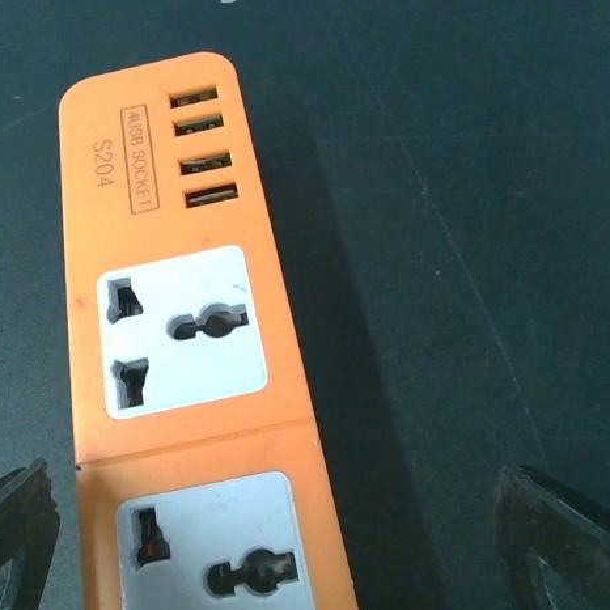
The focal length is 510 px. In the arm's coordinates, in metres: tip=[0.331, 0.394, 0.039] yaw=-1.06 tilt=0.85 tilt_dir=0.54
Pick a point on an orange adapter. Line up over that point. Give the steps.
Orange adapter: at (210, 529)
Where the gripper would land: (274, 494)
Offset right in the image ~ -0.011 m
Offset up in the image ~ -0.006 m
Image right, in the arm's axes = (cos(yaw), sin(yaw)) = (cos(-1.06), sin(-1.06)) = (0.489, -0.872)
Image up, in the arm's axes = (-sin(yaw), cos(yaw)) = (0.872, 0.489)
Move = offset right * image right + offset up * image up = -0.011 * (0.489, -0.872) + (-0.006) * (0.872, 0.489) = (-0.011, 0.007) m
New position = tip + move = (0.331, 0.394) + (-0.011, 0.007) = (0.320, 0.401) m
Length of the move = sqrt((-0.011)**2 + 0.007**2) = 0.013 m
Lined up to begin with (within 0.02 m)? 0.013 < 0.02, so yes
